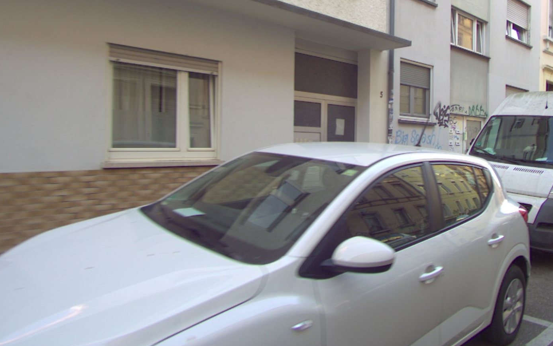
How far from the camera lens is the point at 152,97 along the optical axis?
18.2ft

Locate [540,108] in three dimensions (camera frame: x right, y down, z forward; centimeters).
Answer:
(427, -100, 602)

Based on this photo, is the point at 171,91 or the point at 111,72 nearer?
the point at 111,72

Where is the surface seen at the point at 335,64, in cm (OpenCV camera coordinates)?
(114, -200, 739)

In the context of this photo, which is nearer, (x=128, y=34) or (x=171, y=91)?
(x=128, y=34)

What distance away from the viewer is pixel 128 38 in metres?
4.93

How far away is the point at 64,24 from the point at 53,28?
0.11 m

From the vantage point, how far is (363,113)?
771 cm

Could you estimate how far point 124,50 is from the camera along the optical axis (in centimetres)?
495

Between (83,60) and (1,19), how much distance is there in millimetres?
797

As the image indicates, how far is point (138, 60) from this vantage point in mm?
5054

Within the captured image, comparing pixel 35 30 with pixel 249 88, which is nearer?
pixel 35 30

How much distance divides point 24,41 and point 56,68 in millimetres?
377

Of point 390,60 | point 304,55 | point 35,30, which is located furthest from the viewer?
point 390,60

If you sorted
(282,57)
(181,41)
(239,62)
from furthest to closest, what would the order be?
(282,57)
(239,62)
(181,41)

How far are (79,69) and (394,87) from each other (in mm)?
5625

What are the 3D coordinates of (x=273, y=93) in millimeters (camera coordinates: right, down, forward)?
(-37, -1200, 6207)

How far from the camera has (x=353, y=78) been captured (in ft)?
25.6

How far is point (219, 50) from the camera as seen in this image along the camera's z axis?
560 centimetres

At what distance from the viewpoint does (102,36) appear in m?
4.76

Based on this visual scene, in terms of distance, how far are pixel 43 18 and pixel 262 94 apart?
2895 millimetres

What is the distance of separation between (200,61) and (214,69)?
0.75 ft

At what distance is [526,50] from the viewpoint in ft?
38.3
